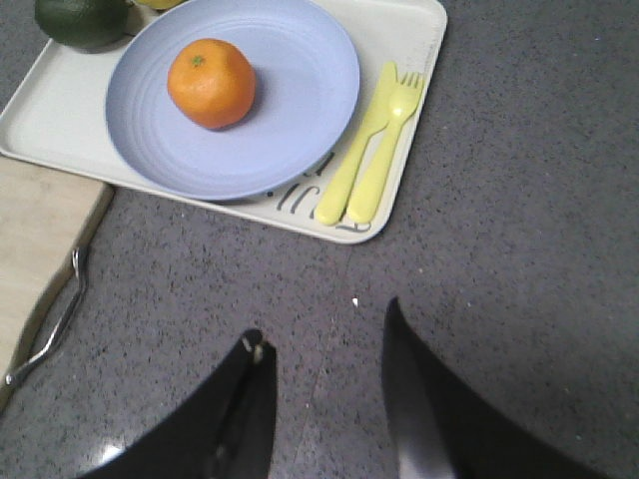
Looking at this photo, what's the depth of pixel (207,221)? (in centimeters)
41.1 centimeters
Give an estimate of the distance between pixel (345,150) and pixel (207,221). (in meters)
0.131 meters
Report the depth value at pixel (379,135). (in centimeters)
42.1 centimeters
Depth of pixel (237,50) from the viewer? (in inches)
15.9 inches
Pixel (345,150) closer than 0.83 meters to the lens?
yes
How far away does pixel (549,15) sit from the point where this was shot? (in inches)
18.0 inches
